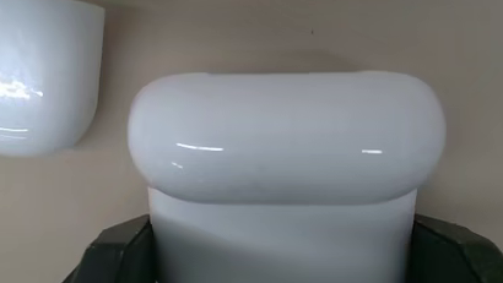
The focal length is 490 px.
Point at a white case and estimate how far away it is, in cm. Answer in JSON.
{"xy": [284, 179], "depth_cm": 7.6}
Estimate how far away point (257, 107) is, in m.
0.074
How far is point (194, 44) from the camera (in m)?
0.093
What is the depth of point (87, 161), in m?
0.097
